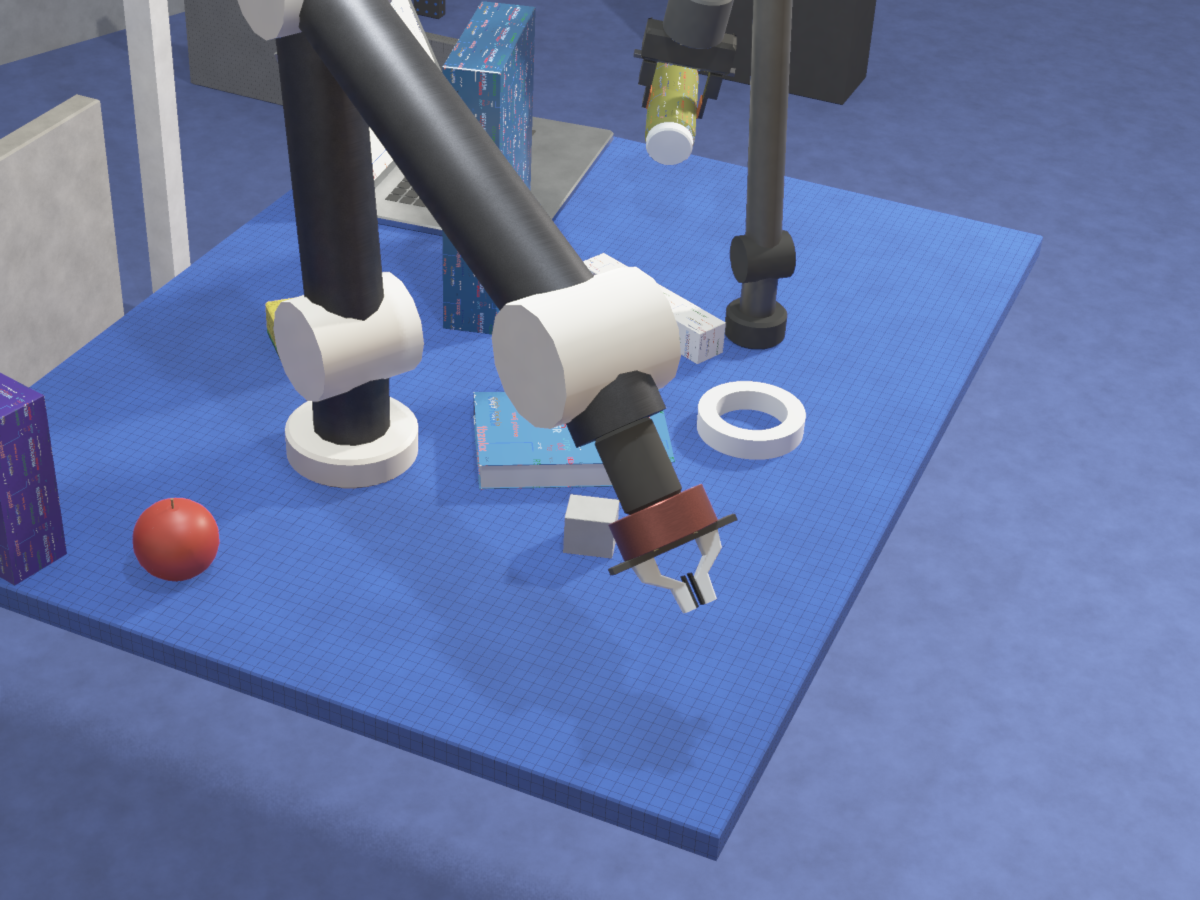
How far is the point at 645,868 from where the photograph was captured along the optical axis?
2.72 meters

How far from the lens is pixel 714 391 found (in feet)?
6.63

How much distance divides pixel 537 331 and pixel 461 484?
1.614 feet

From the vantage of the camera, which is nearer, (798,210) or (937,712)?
(798,210)

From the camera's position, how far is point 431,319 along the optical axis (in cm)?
216.5

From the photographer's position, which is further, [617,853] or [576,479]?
[617,853]

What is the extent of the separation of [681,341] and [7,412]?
769mm

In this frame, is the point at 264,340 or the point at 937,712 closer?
the point at 264,340

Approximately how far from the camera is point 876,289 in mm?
2269

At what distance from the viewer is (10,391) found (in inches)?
66.20

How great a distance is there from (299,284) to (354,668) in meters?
0.68

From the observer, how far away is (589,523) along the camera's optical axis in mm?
1793

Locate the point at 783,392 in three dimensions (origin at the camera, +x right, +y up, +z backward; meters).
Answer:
(0.196, 0.062, -2.027)

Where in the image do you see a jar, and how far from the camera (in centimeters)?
(672, 114), 226.4 centimeters

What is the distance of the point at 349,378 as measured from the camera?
182.4cm

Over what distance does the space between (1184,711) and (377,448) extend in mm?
1696

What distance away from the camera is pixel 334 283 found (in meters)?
1.79

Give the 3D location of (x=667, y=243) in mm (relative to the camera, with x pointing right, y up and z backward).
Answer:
(83, 255, -2340)
